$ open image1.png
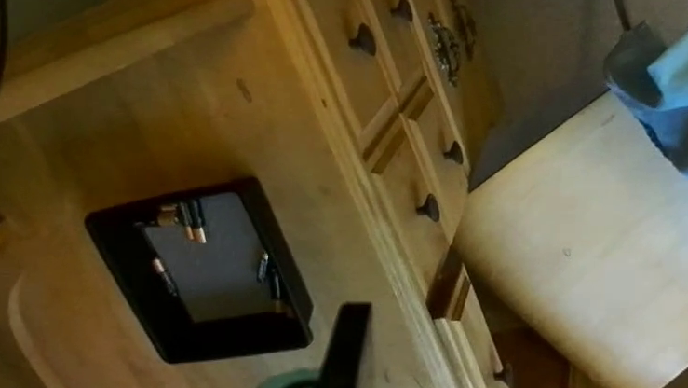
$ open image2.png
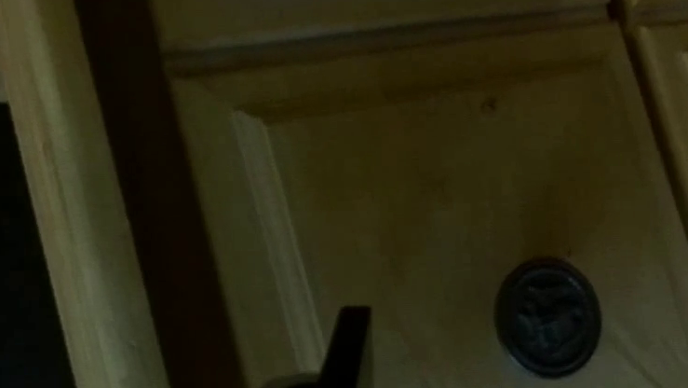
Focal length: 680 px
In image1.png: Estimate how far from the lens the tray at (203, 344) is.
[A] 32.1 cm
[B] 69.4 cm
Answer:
[B] 69.4 cm
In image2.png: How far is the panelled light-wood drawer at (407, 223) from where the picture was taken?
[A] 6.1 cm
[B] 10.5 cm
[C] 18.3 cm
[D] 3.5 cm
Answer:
[C] 18.3 cm
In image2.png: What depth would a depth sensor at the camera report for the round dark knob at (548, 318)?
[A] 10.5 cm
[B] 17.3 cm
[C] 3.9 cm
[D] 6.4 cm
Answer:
[B] 17.3 cm
